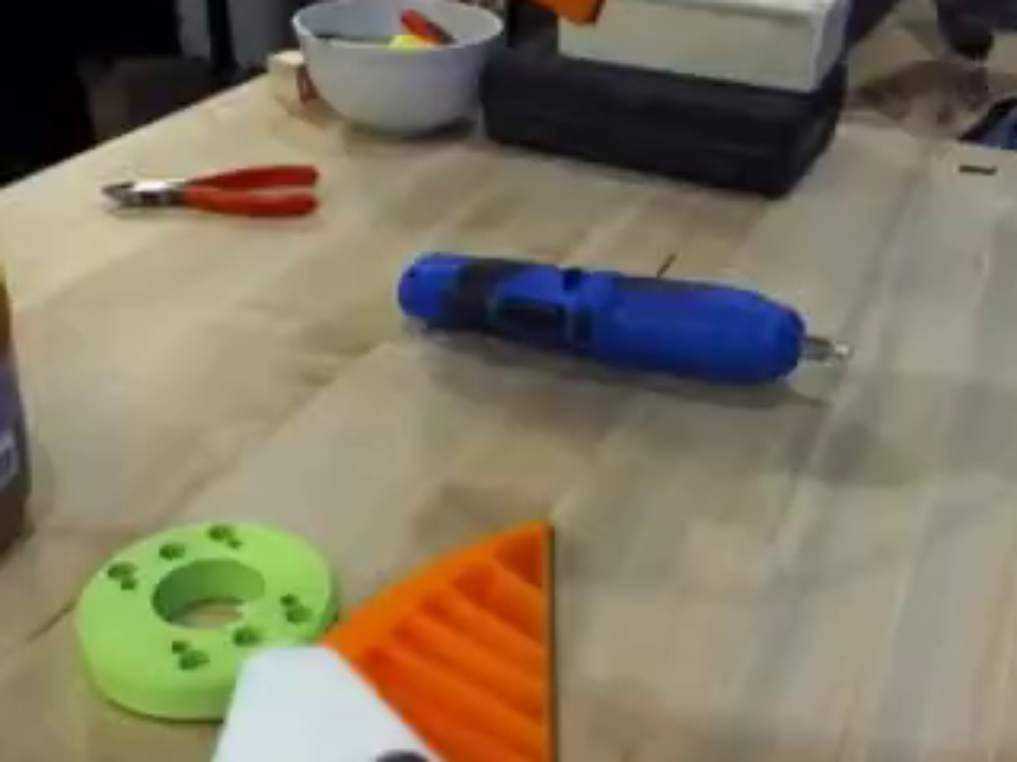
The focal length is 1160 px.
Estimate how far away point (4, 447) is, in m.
0.423
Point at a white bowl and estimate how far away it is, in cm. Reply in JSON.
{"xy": [396, 62], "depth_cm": 79.4}
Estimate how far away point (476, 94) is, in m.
0.850
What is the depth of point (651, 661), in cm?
41.5
